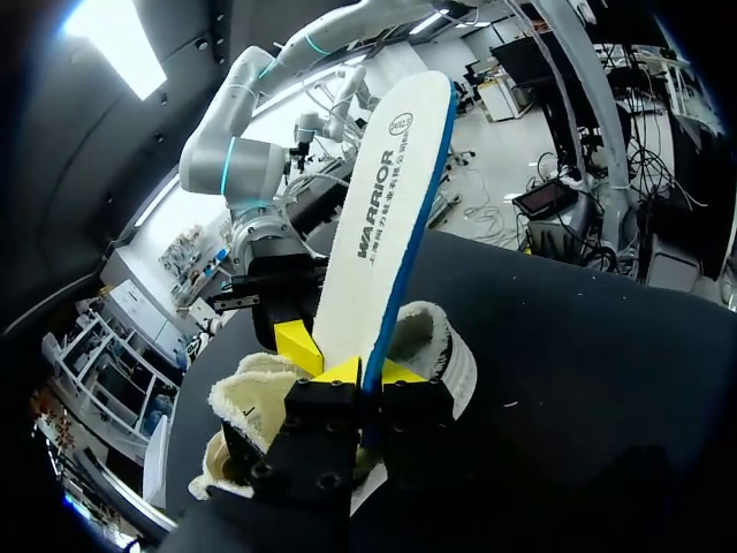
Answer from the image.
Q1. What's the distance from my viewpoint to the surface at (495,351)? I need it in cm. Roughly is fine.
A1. 15 cm.

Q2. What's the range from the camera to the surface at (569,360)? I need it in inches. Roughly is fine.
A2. 4 in.

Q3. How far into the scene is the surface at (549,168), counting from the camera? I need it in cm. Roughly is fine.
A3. 146 cm.

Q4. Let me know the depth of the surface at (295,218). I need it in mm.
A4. 1185 mm.

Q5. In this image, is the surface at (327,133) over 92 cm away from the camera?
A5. Yes.

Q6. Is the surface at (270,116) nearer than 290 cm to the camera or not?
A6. No.

